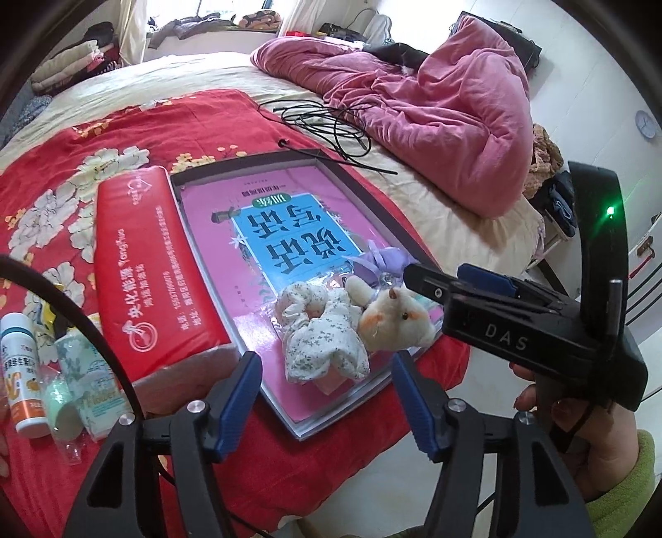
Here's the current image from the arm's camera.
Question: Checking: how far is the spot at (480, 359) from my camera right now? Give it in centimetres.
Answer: ~91.6 centimetres

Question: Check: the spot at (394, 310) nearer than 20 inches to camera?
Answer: Yes

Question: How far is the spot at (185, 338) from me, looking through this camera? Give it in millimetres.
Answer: ~112 millimetres

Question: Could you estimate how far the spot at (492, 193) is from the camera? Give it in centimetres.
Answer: ~38.3 centimetres

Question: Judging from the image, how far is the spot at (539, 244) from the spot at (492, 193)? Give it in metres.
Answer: ~0.615 metres

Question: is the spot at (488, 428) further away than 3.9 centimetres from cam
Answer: Yes

